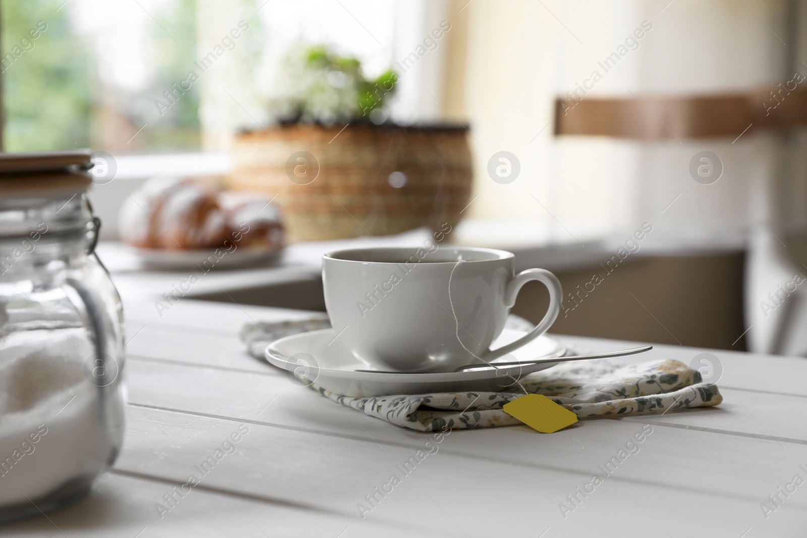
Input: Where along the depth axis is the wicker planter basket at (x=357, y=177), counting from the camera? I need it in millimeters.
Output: Roughly 1337 millimeters from the viewpoint.
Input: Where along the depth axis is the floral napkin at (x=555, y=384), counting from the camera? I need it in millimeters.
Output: Roughly 598 millimeters from the viewpoint.
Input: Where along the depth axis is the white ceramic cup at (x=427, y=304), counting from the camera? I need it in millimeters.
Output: Roughly 573 millimeters from the viewpoint.
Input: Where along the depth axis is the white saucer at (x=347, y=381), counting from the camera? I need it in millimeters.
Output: Roughly 573 millimeters from the viewpoint.
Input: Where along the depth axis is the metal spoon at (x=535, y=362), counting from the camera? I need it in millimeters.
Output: Roughly 576 millimeters from the viewpoint.
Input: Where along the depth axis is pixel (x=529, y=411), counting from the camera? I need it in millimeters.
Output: Roughly 548 millimeters from the viewpoint.
